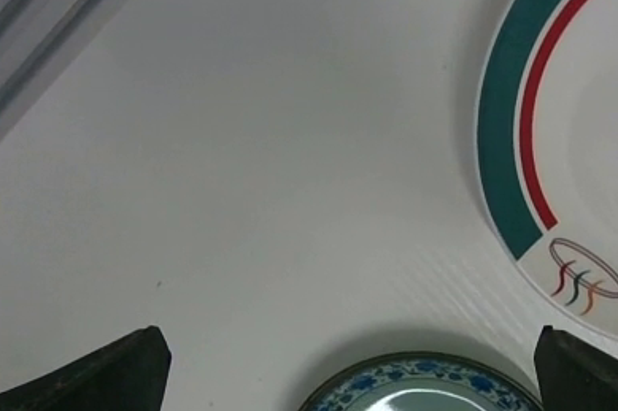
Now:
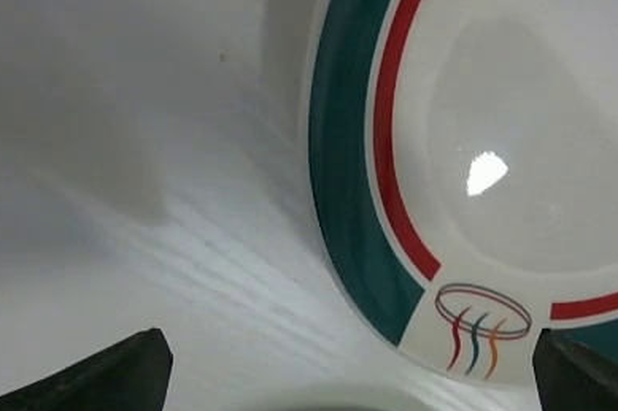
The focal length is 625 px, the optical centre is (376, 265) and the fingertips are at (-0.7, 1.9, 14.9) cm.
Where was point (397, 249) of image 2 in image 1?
[527, 198]
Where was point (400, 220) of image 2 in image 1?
[532, 179]
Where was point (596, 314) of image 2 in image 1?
out of view
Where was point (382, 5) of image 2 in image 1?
[530, 40]
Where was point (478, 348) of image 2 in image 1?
[578, 292]
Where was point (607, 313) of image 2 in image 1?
out of view
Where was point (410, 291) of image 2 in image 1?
[532, 230]
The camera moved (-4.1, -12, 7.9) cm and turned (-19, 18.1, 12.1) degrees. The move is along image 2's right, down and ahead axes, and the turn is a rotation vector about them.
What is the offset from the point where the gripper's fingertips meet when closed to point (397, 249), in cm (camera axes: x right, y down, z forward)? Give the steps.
Match in image 1: (527, 198)
Lens distortion: small
Corrected for the turn = (527, 198) rotated by (19, -18.1, -12.1) degrees = (289, -36)
Shift in y = -36 - 249 = -285 px
Pixels from centre = -36 - 265 = -301 px
Depth = (focal length * move down - pixels from centre * move ahead) / shift = (625 * (-12) - (-301) * 7.9) / (-285) = (-7500 - (-2377.9)) / (-285) = -5122.1 / (-285) = 18.0 cm
Right of the camera = (x - centre x) * depth / focal length = (397 - 376) * 18.0 / 625 = 0.6 cm
Down from the camera = (y - centre y) * depth / focal length = (249 - 265) * 18.0 / 625 = -0.5 cm
Offset = (right, down, depth) - fingertips = (0.6, -0.5, 18.0) - (-0.7, 1.9, 14.9) = (1.3, -2.4, 3.1) cm
Between the fingers? no
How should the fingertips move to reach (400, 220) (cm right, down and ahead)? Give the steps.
Match in image 1: (532, 179)
Lens distortion: small
Corrected for the turn = (532, 179) rotated by (19, -18.1, -12.1) degrees = (290, -59)
Shift in y = -59 - 220 = -279 px
Pixels from centre = -59 - 265 = -324 px
Depth = (focal length * move down - pixels from centre * move ahead) / shift = (625 * (-12) - (-324) * 7.9) / (-279) = (-7500 - (-2559.6)) / (-279) = -4940.4 / (-279) = 17.7 cm
Right of the camera = (x - centre x) * depth / focal length = (400 - 376) * 17.7 / 625 = 0.7 cm
Down from the camera = (y - centre y) * depth / focal length = (220 - 265) * 17.7 / 625 = -1.3 cm
Offset = (right, down, depth) - fingertips = (0.7, -1.3, 17.7) - (-0.7, 1.9, 14.9) = (1.4, -3.2, 2.8) cm
Between the fingers? no
